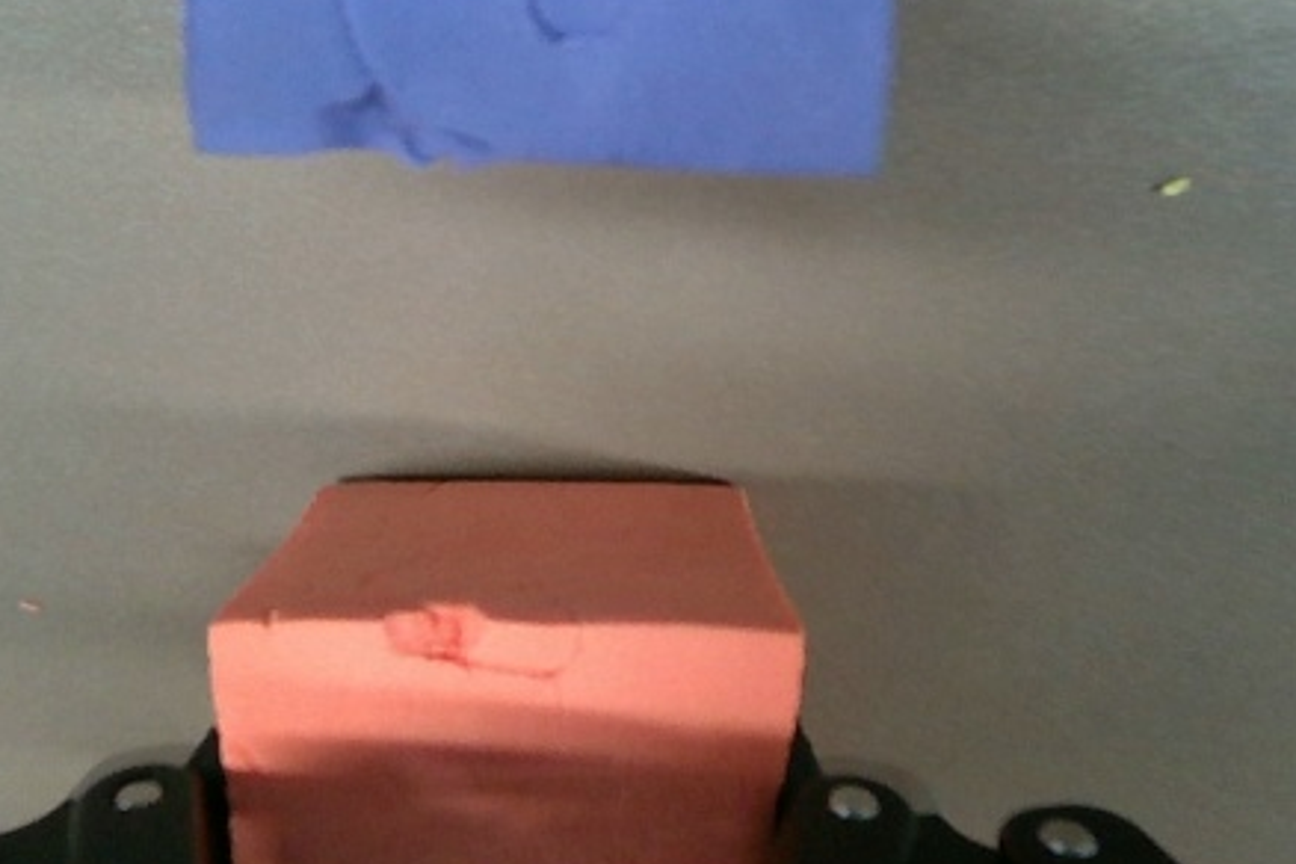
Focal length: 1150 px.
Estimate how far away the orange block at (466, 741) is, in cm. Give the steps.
Physical size: about 5.9 cm
Endpoints: (223, 741), (788, 741)
Apparent size = 788 - 223 = 565 px
Depth = focal length * physical size / apparent size = 1150 * 5.9 / 565 = 12.0 cm
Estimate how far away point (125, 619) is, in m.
0.18
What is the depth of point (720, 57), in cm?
9.9
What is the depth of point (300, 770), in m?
0.12
